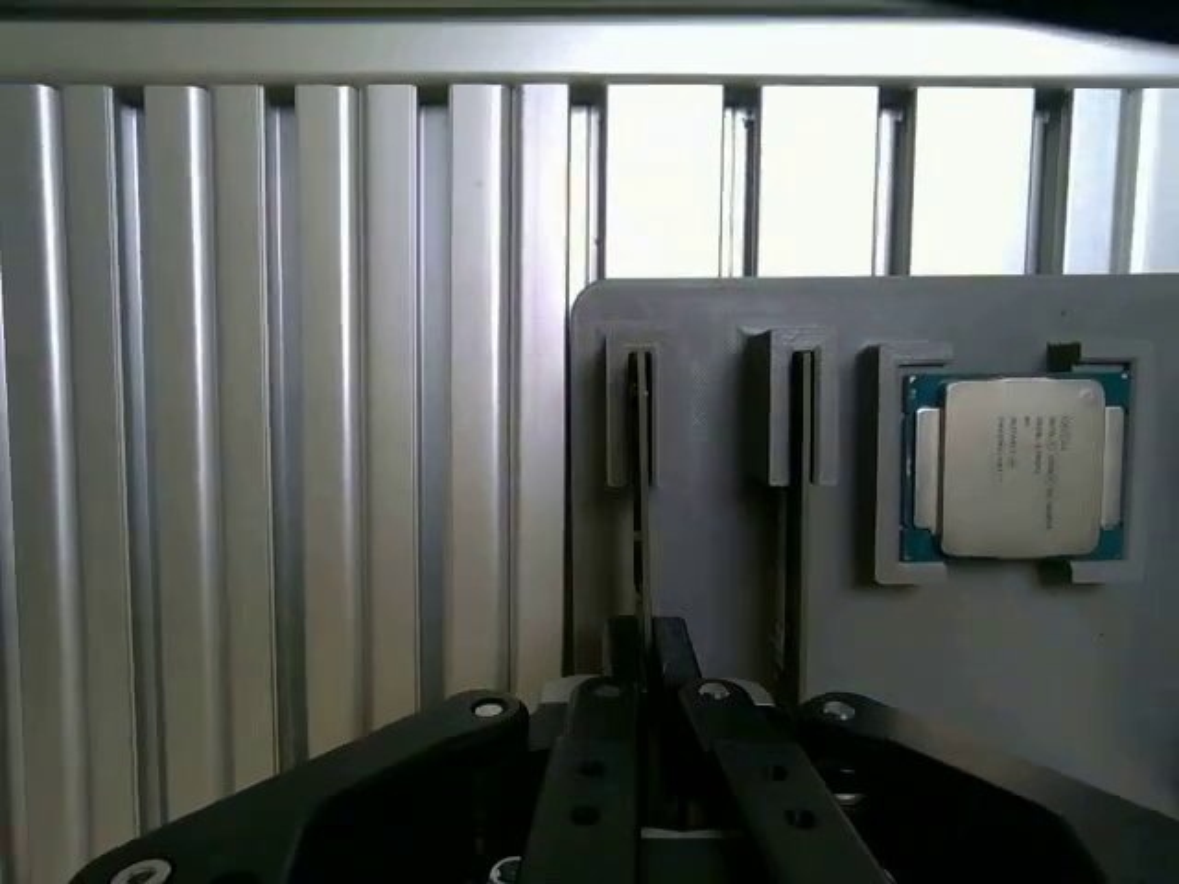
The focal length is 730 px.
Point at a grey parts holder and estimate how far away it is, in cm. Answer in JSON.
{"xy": [776, 369], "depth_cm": 16.0}
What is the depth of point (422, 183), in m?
0.19
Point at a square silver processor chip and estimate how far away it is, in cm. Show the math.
Location: (1021, 437)
Endpoints: (1021, 556), (1024, 377)
Span in the image = sqrt((1024 - 1021)^2 + (556 - 377)^2) = 179 px
Physical span ≈ 4.2 cm
Distance = focal length * physical span / span in the image = 730 * 4.2 / 179 = 17.1 cm
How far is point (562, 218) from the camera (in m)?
0.19
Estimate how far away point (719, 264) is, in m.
0.19
